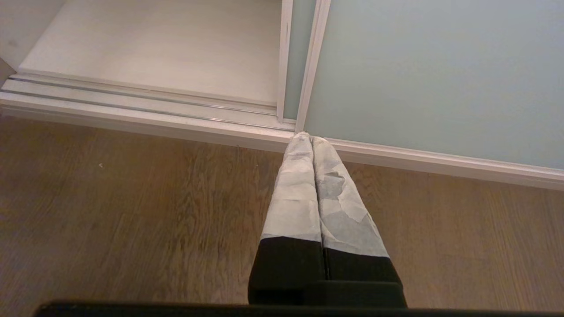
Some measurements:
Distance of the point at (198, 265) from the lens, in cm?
Around 63.7 centimeters.
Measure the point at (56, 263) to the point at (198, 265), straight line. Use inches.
Looks like 12.2 inches.
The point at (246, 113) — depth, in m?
Depth: 0.737 meters.
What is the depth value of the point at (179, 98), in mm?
The point at (179, 98) sits about 739 millimeters away.
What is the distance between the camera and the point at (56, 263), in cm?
Around 61.8 centimeters.
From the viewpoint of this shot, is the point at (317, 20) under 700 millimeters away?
yep
